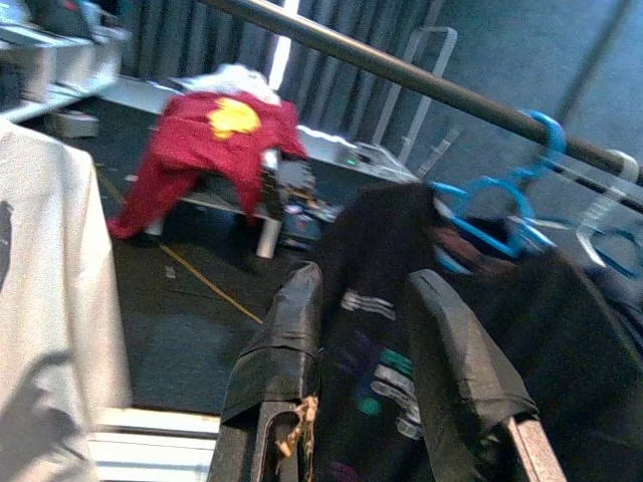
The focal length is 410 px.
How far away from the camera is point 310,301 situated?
0.088 metres

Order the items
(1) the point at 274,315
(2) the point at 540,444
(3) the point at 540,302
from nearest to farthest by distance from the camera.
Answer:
(2) the point at 540,444
(1) the point at 274,315
(3) the point at 540,302

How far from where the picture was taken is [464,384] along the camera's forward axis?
0.068 metres

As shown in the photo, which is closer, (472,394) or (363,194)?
(472,394)

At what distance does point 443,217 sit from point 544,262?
0.352 ft

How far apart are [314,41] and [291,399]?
0.356 m

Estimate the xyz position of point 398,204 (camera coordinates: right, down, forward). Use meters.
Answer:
(0.083, -0.033, 0.443)

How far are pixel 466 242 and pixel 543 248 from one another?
7.1 centimetres

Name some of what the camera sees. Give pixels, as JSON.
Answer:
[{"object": "black garment", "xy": [548, 346]}]

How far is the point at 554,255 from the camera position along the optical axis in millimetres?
355

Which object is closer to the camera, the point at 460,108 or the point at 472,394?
the point at 472,394

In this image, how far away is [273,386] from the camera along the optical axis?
0.221 ft

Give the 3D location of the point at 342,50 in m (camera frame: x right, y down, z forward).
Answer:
(0.018, -0.166, 0.364)

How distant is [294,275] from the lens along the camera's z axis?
0.330 ft

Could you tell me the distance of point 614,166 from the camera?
412 mm

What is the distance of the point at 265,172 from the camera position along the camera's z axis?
1312 millimetres

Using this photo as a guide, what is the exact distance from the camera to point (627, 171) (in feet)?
1.372

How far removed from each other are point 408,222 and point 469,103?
133 millimetres
